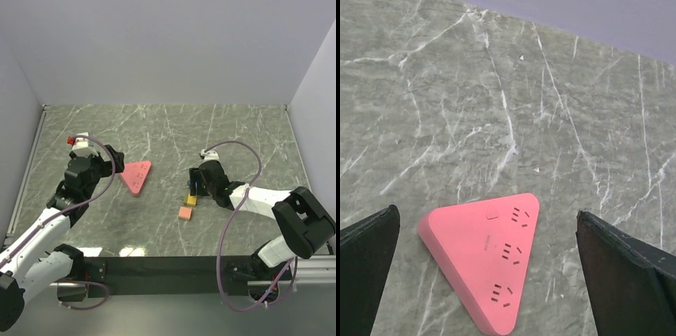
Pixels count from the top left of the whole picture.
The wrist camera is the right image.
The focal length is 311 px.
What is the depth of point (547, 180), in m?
0.41
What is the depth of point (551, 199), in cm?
40.0
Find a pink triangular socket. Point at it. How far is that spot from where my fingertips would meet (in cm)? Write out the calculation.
Where the fingertips would meet: pixel (486, 216), depth ≈ 14.9 cm
Pink triangular socket: pixel (486, 269), depth ≈ 29.4 cm
Ahead = object depth - fingertip depth = 29.4 - 14.9 = 14.5 cm
Right of the fingertips ≈ -0.5 cm
Down from the fingertips ≈ 6.8 cm
Distance = √(ahead² + right² + down²) = √(14.5² + (-0.5)² + 6.8²) = 16.0 cm
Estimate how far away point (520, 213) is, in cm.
33.7
